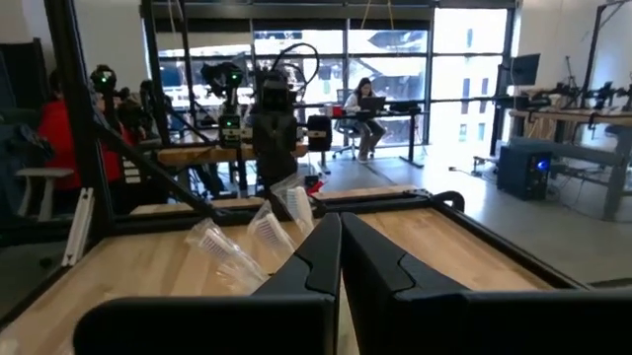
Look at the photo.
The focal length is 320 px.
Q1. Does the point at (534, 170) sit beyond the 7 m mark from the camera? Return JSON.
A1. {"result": false}

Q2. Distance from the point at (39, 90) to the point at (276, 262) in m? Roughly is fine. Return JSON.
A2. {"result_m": 3.6}

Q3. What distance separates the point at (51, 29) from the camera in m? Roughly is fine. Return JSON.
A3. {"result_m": 0.5}

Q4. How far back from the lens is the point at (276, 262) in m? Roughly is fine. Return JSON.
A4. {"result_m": 0.5}

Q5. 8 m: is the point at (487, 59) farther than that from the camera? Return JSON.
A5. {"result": false}

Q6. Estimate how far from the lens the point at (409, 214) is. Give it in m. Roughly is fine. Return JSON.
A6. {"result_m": 0.7}

